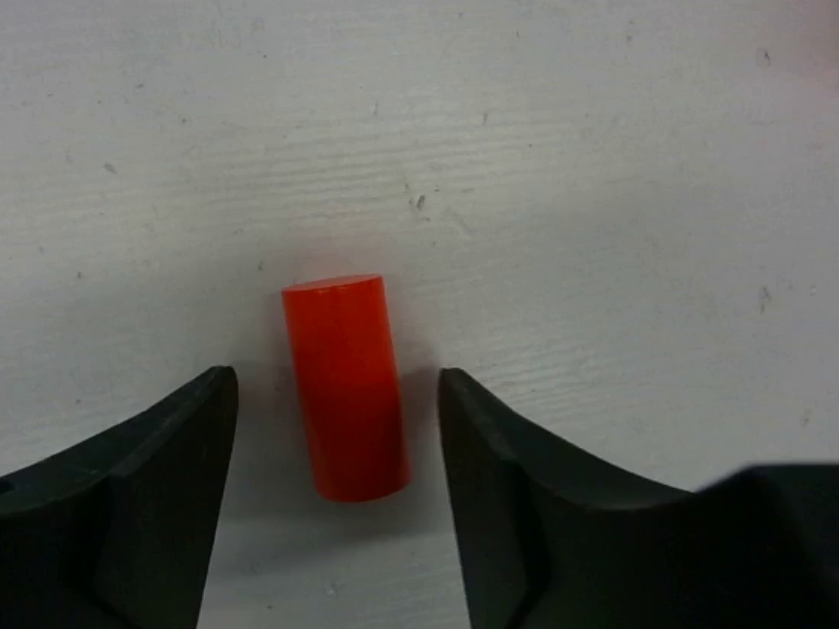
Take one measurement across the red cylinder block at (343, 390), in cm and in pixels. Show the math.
Physical size ≈ 2.5 cm
Edges: (300, 397), (399, 382)
Size in pixels = √((399 − 300)² + (397 − 382)²) = 100 px
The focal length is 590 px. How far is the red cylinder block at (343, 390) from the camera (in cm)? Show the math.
Distance from the camera = focal length × physical size ÷ size in pixels = 590 × 2.5 ÷ 100 = 14.8 cm
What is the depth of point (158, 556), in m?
0.10
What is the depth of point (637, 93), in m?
0.17
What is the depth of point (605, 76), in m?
0.16
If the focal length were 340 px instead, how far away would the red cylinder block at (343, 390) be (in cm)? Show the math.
Distance from the camera = focal length × physical size ÷ size in pixels = 340 × 2.5 ÷ 100 = 8.5 cm
